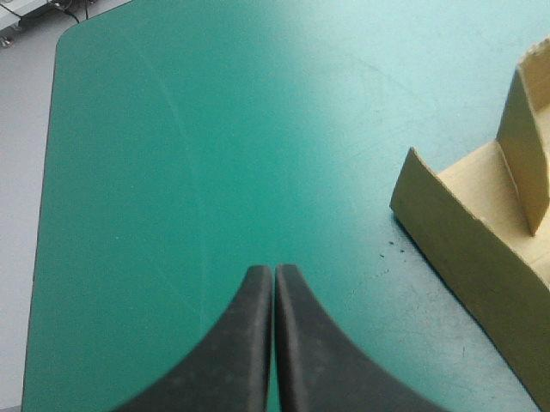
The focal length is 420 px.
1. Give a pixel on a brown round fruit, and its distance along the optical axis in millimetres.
Not in the image
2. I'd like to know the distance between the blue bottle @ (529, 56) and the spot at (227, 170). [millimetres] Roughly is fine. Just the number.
Can't see any blue bottle
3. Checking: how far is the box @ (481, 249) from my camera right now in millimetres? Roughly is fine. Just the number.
270
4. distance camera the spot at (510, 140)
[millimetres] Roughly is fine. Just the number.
328
